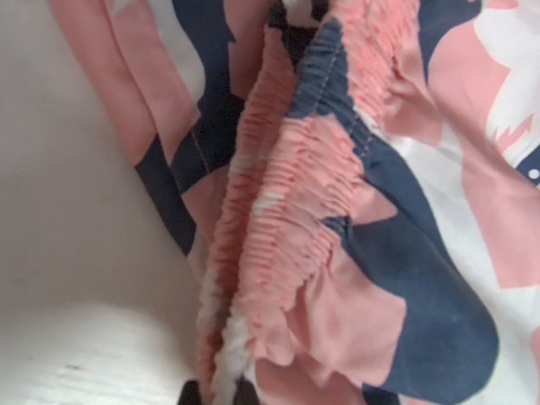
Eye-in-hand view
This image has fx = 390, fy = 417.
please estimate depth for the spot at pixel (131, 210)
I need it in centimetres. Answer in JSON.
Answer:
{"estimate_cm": 10.7}
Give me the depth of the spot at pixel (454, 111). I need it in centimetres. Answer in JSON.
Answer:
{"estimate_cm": 14.3}
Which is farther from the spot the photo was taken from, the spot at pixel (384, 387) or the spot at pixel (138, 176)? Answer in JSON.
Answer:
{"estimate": "spot at pixel (384, 387)"}
